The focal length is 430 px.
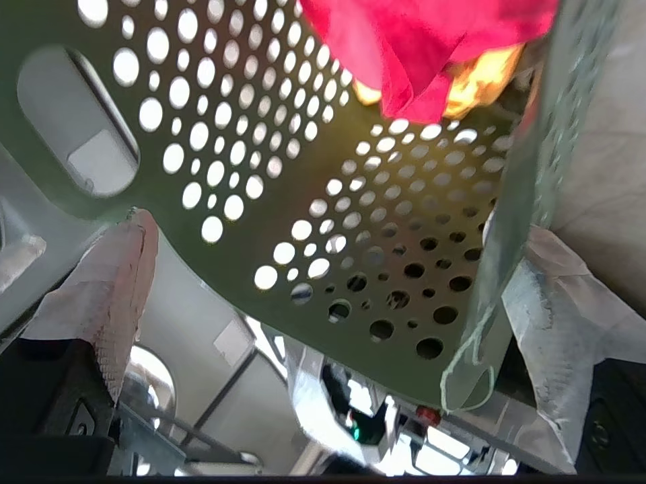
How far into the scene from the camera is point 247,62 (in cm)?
36.1

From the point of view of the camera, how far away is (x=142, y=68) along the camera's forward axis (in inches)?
11.18

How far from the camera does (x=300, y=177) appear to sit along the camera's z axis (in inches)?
17.83

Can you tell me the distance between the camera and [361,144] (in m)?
0.492

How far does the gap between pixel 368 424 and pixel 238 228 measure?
0.441 meters

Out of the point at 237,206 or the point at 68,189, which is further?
the point at 237,206

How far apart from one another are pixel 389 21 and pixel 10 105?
0.239 m

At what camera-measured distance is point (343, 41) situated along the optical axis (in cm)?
34.1

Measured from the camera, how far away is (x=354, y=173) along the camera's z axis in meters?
0.470

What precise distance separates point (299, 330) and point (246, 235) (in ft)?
0.353

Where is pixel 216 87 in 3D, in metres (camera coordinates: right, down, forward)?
(-0.087, -0.125, 0.343)

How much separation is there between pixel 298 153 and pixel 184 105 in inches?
6.02

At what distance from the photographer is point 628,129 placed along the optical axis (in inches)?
16.81

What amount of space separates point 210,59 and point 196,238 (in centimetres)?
14.8

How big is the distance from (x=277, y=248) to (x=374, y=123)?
19.6cm

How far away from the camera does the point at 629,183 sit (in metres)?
0.462

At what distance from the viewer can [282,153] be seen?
438 mm

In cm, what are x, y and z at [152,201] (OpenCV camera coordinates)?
(-13.4, -3.2, 32.7)

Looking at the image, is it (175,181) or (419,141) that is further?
(419,141)

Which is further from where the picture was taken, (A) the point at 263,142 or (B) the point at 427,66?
(A) the point at 263,142

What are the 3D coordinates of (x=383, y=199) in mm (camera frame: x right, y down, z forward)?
(59, -42, 441)
